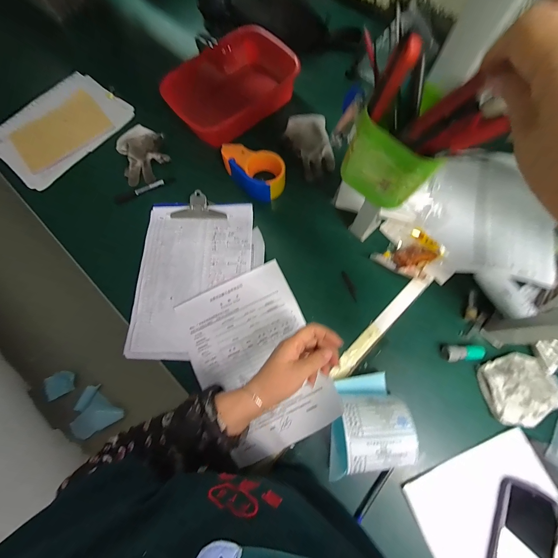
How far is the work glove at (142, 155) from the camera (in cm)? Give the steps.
Opposite edges: (134, 126), (153, 183)
Actual span parallel to the image plane: about 13.5 cm
Span in the image = sqrt((153 - 134)^2 + (183 - 126)^2) = 60 px
Focal length: about 270 px
Depth = focal length * actual span / span in the image = 270 * 13.5 / 60 = 60.8 cm
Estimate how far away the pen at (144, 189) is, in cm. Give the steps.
Opposite edges: (114, 202), (174, 178)
Actual span parallel to the image plane: about 14.3 cm
Span in the image = sqrt((174 - 114)^2 + (202 - 178)^2) = 65 px
Depth = focal length * actual span / span in the image = 270 * 14.3 / 65 = 59.4 cm
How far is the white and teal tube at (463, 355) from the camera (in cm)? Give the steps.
Opposite edges: (441, 353), (486, 353)
Actual span parallel to the image plane: about 7.6 cm
Span in the image = 486 - 441 = 45 px
Depth = focal length * actual span / span in the image = 270 * 7.6 / 45 = 45.6 cm
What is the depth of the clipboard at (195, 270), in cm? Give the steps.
Opposite edges: (214, 204), (184, 361)
Actual span parallel to the image plane: about 30.7 cm
Span in the image = sqrt((214 - 184)^2 + (361 - 204)^2) = 160 px
Depth = focal length * actual span / span in the image = 270 * 30.7 / 160 = 51.8 cm
